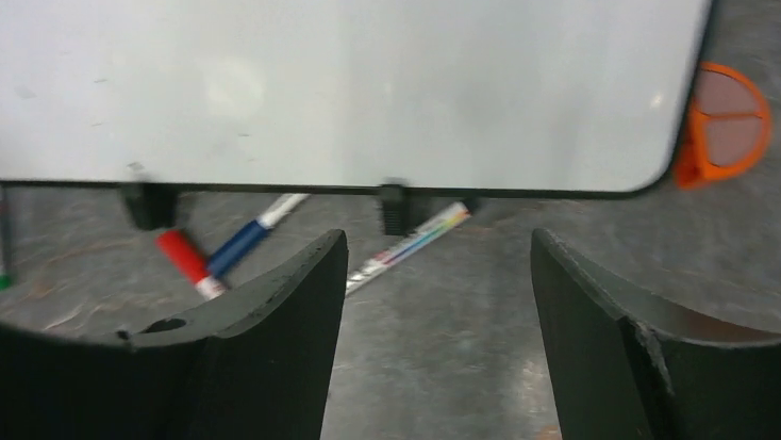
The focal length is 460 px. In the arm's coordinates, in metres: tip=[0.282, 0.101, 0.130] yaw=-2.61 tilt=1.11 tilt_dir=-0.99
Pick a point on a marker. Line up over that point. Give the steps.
Marker: at (454, 215)
Spot straight below the gripper: (465, 261)
Error right in the picture ~ -0.005 m
Error up in the picture ~ 0.025 m
Picture right, in the arm's axes = (cos(yaw), sin(yaw)) = (cos(-2.61), sin(-2.61)) = (-0.862, -0.507)
Picture up, in the arm's axes = (-sin(yaw), cos(yaw)) = (0.507, -0.862)
Move = error right * picture right + error up * picture up = -0.005 * (-0.862, -0.507) + 0.025 * (0.507, -0.862) = (0.017, -0.019) m
Goal = tip + move = (0.282, 0.101) + (0.017, -0.019) = (0.299, 0.082) m
Distance to move = sqrt(0.017**2 + (-0.019)**2) = 0.025 m
Already lined up (within 0.02 m)? 0.025 >= 0.02, so no
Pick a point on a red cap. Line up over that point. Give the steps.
Red cap: at (188, 259)
Spot straight below the gripper: (465, 261)
Error right in the picture ~ -0.164 m
Error up in the picture ~ 0.001 m
Picture right, in the arm's axes = (cos(yaw), sin(yaw)) = (cos(-2.61), sin(-2.61)) = (-0.862, -0.507)
Picture up, in the arm's axes = (-sin(yaw), cos(yaw)) = (0.507, -0.862)
Move = error right * picture right + error up * picture up = -0.164 * (-0.862, -0.507) + 0.001 * (0.507, -0.862) = (0.142, 0.082) m
Goal = tip + move = (0.282, 0.101) + (0.142, 0.082) = (0.424, 0.183) m
Distance to move = sqrt(0.142**2 + 0.082**2) = 0.164 m
Already lined up (within 0.02 m)? 0.164 >= 0.02, so no
